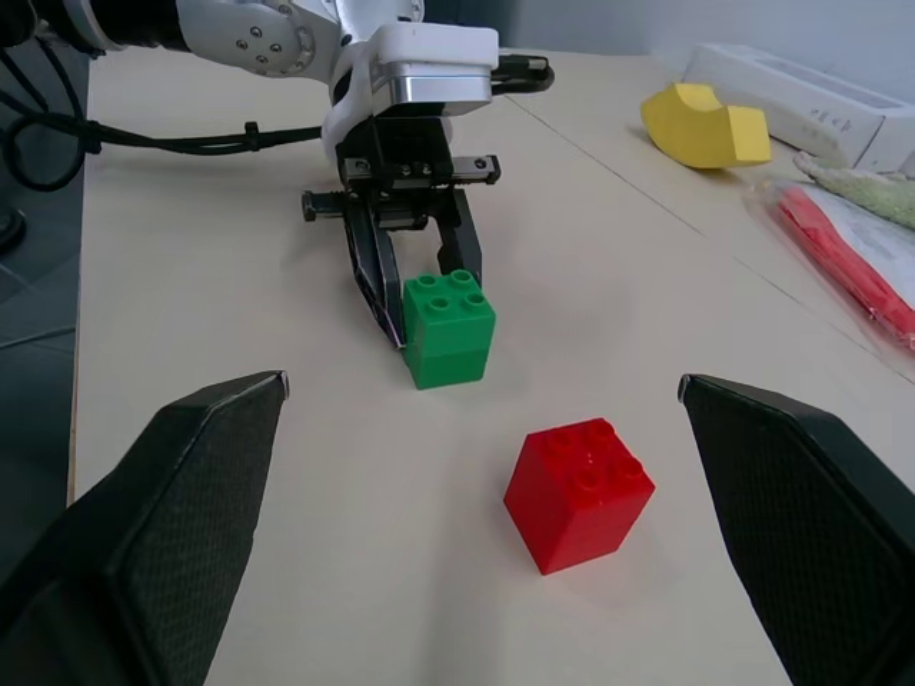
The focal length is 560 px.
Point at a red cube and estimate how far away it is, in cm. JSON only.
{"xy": [579, 489], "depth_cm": 16.7}
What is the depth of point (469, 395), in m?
0.243
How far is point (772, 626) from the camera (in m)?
0.073
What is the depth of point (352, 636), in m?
0.162
